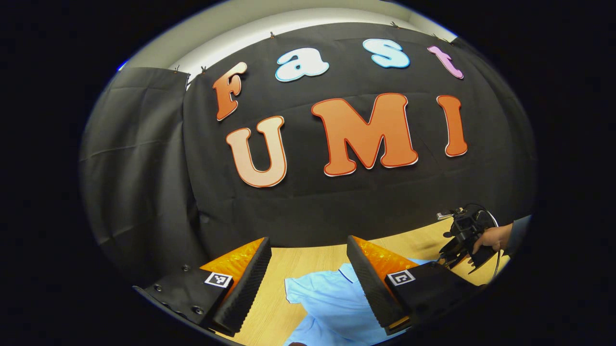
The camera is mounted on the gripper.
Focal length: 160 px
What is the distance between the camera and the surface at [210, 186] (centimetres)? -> Somewhere near 70.6cm.
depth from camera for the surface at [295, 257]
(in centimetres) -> It's roughly 62.5cm from the lens.
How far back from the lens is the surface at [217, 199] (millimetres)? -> Estimated at 711mm.
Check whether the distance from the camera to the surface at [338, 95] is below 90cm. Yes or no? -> yes
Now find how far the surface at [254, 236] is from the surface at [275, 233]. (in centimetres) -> That's roughly 13.7cm.
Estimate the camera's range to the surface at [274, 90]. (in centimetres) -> 53.9cm, roughly.
